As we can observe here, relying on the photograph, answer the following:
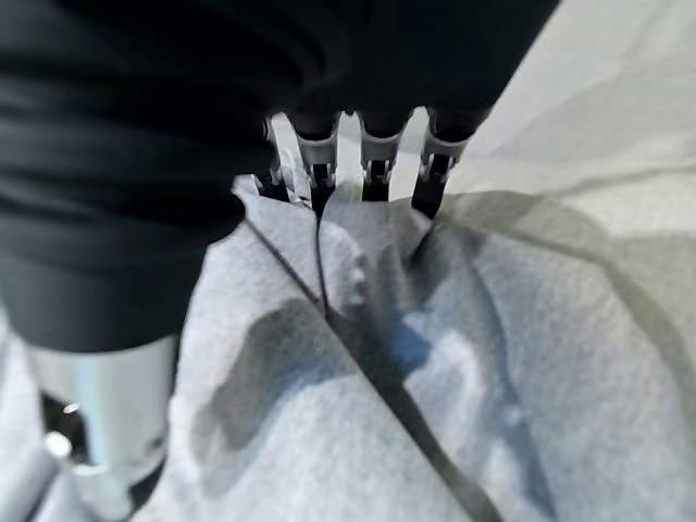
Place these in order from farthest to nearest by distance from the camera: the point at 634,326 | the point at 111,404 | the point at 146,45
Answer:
1. the point at 634,326
2. the point at 111,404
3. the point at 146,45

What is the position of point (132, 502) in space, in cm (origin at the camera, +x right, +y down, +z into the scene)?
(-4.2, 4.8, 7.3)

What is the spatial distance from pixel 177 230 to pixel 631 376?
111 mm

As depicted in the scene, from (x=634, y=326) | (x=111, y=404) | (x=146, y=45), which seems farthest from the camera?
(x=634, y=326)

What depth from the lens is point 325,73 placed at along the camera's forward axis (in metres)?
0.063

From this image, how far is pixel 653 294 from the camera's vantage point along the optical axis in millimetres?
98

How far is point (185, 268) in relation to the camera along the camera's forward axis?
0.059 meters

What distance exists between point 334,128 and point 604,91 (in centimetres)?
16.7

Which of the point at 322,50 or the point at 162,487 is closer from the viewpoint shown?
the point at 322,50

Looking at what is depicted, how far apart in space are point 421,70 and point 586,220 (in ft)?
0.277

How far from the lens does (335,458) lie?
8.3 centimetres

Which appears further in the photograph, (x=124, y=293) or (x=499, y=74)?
(x=499, y=74)

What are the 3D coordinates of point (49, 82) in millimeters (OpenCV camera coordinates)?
(-32, -22, 39)

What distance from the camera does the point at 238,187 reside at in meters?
0.144

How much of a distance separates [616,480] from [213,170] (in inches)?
4.30

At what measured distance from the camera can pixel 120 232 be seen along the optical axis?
0.158 ft

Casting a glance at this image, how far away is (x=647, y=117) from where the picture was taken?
163 millimetres

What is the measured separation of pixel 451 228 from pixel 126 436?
111 millimetres

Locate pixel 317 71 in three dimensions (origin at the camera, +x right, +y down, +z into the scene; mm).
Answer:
(-3, -36, 60)

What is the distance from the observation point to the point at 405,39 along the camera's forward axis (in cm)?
6.2

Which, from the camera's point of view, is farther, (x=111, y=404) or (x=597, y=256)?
(x=597, y=256)

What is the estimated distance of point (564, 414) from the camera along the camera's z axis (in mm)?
88
